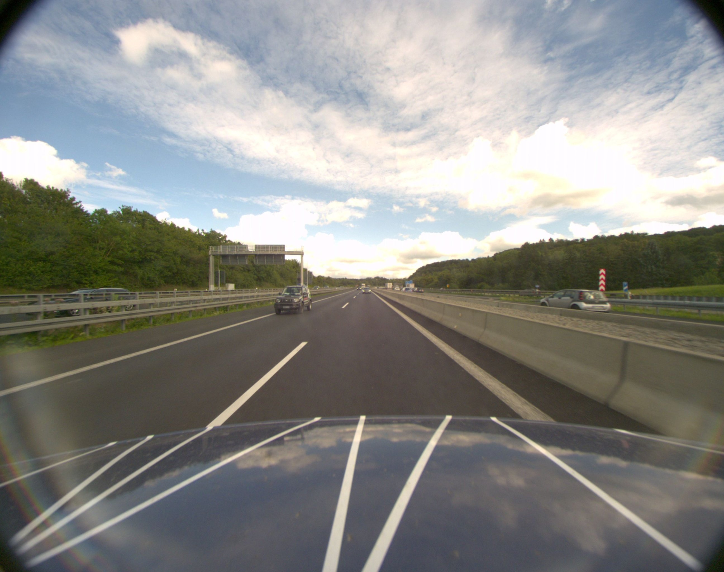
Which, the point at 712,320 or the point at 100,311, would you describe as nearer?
the point at 100,311

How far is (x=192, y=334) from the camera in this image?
962 centimetres

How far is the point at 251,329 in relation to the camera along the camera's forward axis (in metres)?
10.5

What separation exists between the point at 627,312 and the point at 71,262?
143 feet

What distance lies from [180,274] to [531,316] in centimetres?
4910

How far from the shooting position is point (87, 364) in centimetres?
599

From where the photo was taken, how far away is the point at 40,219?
966 inches

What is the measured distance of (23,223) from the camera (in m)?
23.2

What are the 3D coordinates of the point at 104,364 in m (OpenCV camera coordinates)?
(-6.02, 1.75, 5.91)

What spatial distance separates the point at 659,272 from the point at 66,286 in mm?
124392

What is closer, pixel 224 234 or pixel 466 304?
pixel 466 304

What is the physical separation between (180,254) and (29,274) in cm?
1883

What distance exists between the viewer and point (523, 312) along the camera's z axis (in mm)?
9037

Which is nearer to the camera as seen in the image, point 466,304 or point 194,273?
point 466,304

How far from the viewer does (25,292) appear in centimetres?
2293

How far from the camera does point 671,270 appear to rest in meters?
72.1

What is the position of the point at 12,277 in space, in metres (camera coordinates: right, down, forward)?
(-30.59, -0.96, 22.15)

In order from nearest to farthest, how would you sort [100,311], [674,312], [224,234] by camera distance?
[100,311]
[674,312]
[224,234]

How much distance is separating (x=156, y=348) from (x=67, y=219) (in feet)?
109

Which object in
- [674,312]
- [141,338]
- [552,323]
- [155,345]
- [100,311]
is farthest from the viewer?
[674,312]

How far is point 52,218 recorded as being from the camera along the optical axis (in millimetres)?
26266

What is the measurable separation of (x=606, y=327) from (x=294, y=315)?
1339 cm

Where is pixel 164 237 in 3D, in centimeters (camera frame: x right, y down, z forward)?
(-3119, -800, 3992)
